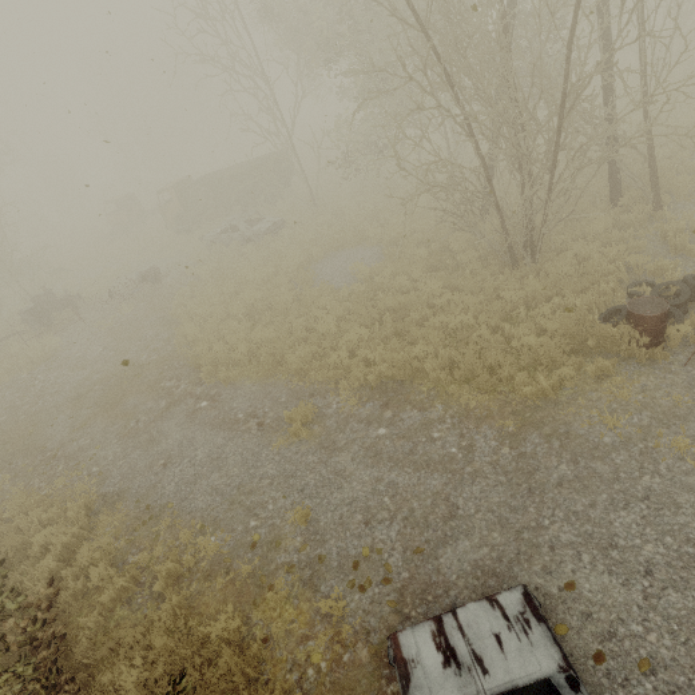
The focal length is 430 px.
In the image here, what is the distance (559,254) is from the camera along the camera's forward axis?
445 inches

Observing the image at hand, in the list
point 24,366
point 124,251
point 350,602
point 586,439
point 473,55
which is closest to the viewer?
point 350,602

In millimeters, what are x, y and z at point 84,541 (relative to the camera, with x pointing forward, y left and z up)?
(7442, 4586, -3392)

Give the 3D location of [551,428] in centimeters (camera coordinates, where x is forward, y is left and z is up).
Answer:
(693, -329, -130)

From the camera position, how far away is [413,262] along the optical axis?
13.3m

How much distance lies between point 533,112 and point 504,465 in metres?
7.15

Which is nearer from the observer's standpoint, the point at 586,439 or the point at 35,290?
the point at 586,439

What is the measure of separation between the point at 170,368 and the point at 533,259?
10536 millimetres

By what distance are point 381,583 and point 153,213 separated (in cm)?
3414

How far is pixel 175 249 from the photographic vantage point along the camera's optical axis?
79.7ft

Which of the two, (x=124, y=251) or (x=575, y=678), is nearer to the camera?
(x=575, y=678)

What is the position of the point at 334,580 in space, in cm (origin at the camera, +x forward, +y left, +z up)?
(608, 18, -331)

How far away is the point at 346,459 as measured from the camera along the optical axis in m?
7.84

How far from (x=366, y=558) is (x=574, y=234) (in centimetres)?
991

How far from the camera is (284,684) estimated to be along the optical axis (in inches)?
206

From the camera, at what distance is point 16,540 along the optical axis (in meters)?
8.06

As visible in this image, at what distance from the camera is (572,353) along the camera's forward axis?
322 inches

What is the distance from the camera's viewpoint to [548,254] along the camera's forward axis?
10.7 meters

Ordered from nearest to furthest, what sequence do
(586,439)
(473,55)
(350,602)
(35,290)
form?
(350,602) < (586,439) < (473,55) < (35,290)

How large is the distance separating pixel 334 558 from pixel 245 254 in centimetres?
1552

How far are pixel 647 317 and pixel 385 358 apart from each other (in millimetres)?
4706

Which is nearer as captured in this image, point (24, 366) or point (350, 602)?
point (350, 602)
